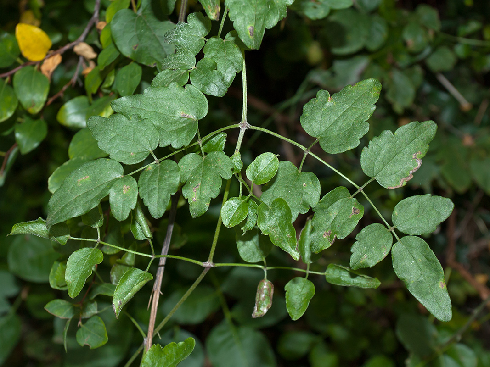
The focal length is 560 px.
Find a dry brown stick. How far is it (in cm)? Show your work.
Position in the image: (160, 271)
Opposite edges: (146, 349), (175, 193)
Apparent size = √((175 - 146)² + (349 - 193)²) = 159 px
Actual size ≈ 9.6 cm
Distance from the camera = focal length · actual size / apparent size = 560 · 9.6 / 159 = 33.8 cm
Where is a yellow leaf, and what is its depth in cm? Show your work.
Position in the image: (32, 41)
Opposite edges: (19, 23), (43, 58)
Apparent size = √((43 - 19)² + (58 - 23)²) = 42 px
Actual size ≈ 3.2 cm
Distance from the camera = focal length · actual size / apparent size = 560 · 3.2 / 42 = 42.7 cm
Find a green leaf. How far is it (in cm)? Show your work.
Position in the image: (168, 111)
Opposite edges: (113, 101), (203, 117)
Apparent size = √((203 - 113)² + (117 - 101)²) = 91 px
Actual size ≈ 5.0 cm
Distance from the camera = focal length · actual size / apparent size = 560 · 5.0 / 91 = 30.8 cm
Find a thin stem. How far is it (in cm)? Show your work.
Position in the image: (222, 21)
Opposite edges: (218, 36), (226, 7)
Apparent size = √((226 - 218)² + (36 - 7)²) = 30 px
Actual size ≈ 1.7 cm
Distance from the camera = focal length · actual size / apparent size = 560 · 1.7 / 30 = 31.7 cm
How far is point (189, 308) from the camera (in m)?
0.585
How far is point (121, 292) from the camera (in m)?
0.309
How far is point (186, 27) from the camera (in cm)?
31.8
